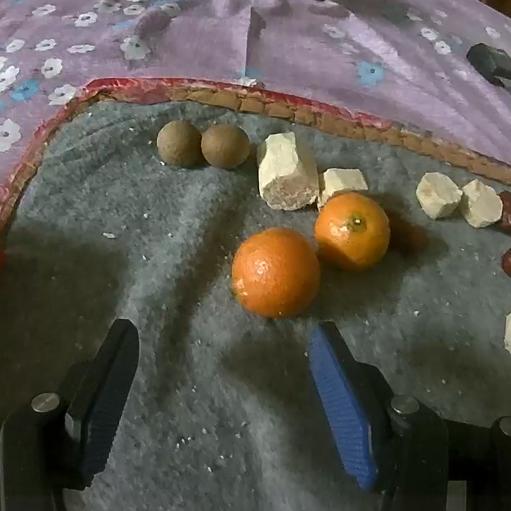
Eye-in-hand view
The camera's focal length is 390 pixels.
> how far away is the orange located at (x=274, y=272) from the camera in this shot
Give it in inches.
About 5.3 inches from the camera.
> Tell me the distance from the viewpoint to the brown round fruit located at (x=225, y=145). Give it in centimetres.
Approximately 17.2 centimetres.
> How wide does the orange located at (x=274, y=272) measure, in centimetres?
Something like 3.3 centimetres.
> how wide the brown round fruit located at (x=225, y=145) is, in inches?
About 0.9 inches across.
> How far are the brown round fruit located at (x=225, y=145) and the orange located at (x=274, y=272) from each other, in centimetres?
Around 6.7 centimetres, point to point.
